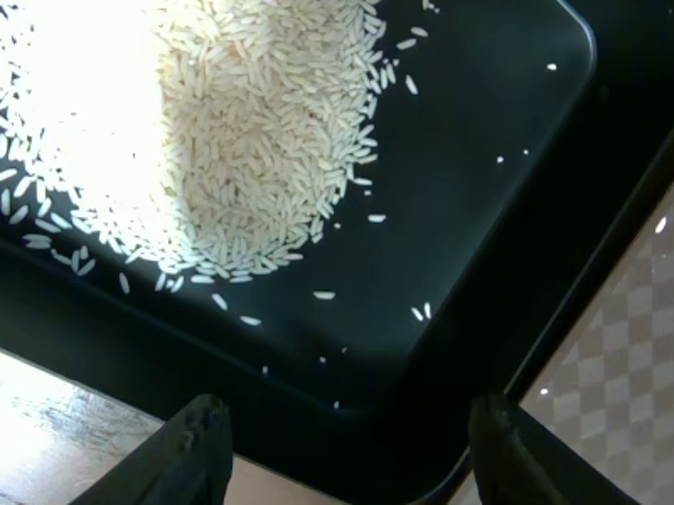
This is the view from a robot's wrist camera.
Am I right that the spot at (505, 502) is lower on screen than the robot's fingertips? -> Yes.
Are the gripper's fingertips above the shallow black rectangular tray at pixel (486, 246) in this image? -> No.
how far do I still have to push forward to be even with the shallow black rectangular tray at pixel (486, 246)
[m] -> 0.107m.
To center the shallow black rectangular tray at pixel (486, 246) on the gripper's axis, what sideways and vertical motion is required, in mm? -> Right: 52mm, down: 22mm.
